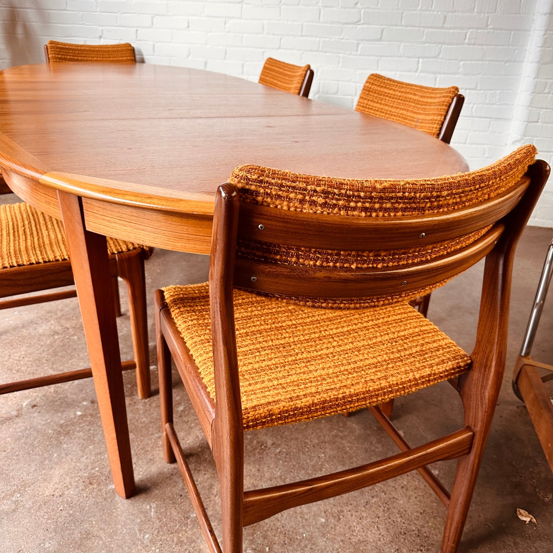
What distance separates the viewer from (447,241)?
2.26ft

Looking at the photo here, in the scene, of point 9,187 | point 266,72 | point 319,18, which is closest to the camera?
point 9,187

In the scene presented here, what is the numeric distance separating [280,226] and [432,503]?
983mm

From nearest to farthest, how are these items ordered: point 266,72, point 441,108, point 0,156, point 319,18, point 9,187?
point 0,156 < point 9,187 < point 441,108 < point 266,72 < point 319,18

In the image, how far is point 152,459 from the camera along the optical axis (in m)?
1.32

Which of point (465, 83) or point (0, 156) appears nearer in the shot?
point (0, 156)

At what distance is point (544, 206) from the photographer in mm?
3025

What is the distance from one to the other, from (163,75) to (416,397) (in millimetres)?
1609

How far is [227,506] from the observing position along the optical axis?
0.75m

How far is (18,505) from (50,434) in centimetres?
23

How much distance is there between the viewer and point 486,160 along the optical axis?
3.03 m

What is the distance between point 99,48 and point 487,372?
241cm

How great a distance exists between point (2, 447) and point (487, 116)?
2847mm

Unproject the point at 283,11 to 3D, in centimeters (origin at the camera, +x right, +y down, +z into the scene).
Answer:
(4, -147, 282)

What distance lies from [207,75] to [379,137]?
1.17 meters

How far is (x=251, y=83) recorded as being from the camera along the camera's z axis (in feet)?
6.86

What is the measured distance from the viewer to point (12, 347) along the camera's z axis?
1722mm

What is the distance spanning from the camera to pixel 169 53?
3.00 metres

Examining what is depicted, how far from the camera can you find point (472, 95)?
2.88 metres

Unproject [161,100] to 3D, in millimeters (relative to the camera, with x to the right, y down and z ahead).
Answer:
(-357, -547, 1573)

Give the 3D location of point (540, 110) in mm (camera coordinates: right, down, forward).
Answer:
(1469, -922, 2818)

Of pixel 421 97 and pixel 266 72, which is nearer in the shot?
pixel 421 97

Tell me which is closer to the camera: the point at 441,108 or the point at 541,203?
the point at 441,108
